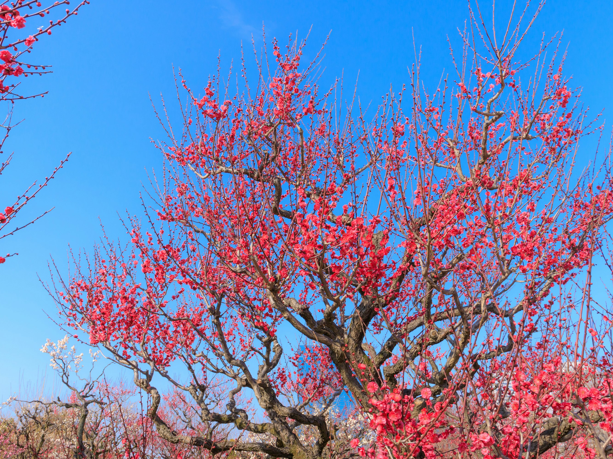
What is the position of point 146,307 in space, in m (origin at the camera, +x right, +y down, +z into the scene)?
(-3.46, 1.69, 9.86)

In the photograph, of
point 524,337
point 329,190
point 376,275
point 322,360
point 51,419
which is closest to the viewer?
point 524,337

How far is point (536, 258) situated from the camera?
5.73m

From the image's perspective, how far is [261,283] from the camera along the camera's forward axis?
666cm

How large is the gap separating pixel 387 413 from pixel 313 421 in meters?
3.52

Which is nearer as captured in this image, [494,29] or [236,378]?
[494,29]

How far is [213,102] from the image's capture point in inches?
345

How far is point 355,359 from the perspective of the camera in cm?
637

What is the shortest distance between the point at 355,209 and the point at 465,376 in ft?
9.36

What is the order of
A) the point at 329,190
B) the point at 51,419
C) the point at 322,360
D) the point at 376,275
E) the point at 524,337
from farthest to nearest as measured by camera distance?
the point at 51,419 → the point at 322,360 → the point at 329,190 → the point at 376,275 → the point at 524,337

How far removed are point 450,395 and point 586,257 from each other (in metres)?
5.43

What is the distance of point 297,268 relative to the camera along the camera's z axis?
6667 mm

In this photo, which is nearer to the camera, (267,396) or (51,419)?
(267,396)

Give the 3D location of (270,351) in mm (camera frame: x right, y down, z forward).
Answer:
(-675, 2266, 8396)

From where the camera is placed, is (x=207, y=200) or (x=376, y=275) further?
(x=207, y=200)

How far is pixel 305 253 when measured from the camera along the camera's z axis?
5.64 m

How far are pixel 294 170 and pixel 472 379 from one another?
540 cm

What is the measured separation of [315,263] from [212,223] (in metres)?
2.23

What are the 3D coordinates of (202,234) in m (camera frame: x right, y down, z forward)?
(-1.74, 0.08, 7.70)

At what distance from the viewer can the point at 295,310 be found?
21.9 feet

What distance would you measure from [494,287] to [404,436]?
2349 millimetres

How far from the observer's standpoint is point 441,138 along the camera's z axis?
7272mm

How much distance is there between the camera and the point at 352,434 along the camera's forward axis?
55.6 feet
